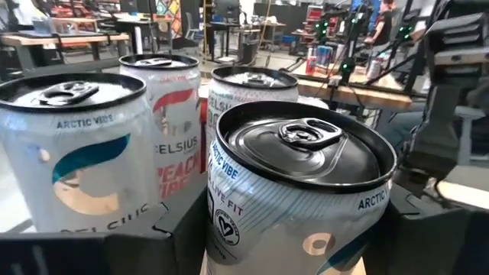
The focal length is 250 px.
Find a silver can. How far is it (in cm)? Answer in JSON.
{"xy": [297, 190], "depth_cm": 6.1}
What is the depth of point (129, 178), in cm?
10.3
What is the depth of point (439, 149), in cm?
43.5
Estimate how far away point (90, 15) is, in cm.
314.0
